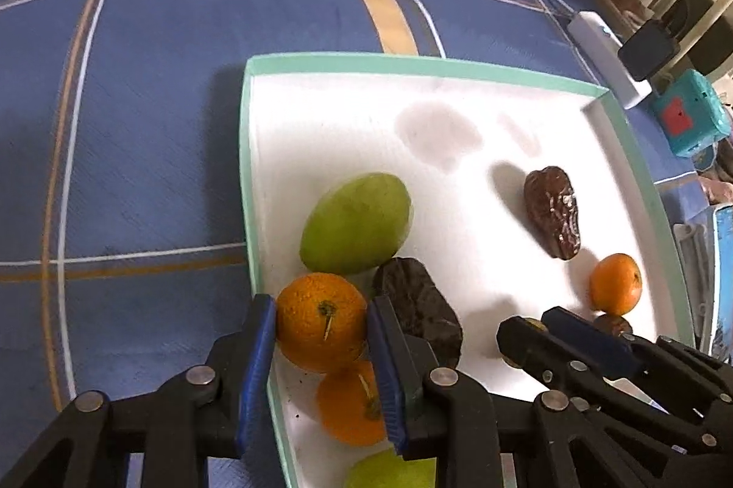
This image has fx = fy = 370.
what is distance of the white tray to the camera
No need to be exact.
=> approximately 201 mm
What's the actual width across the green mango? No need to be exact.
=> approximately 36 mm
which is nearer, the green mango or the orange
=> the orange
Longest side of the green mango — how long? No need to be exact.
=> approximately 52 mm
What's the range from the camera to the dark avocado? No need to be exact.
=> approximately 140 mm
